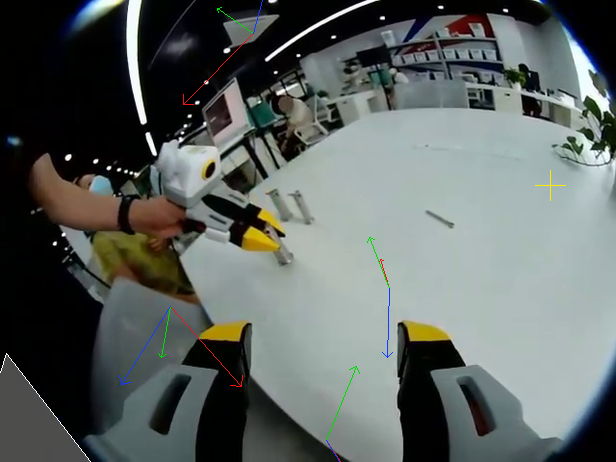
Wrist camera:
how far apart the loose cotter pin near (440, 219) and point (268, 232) Somewhere around 23.6 cm.
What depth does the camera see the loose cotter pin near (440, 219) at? Looks like 24.8 cm.
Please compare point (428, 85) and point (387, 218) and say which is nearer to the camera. Point (387, 218) is nearer the lens.
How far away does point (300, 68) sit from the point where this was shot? 398.3 cm, roughly.
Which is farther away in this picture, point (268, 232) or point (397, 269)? I think point (268, 232).
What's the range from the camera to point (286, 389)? It's roughly 15.7 cm from the lens.
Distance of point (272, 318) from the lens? I'd say 23.3 cm.
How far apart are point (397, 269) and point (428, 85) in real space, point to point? Roughly 108.4 cm.
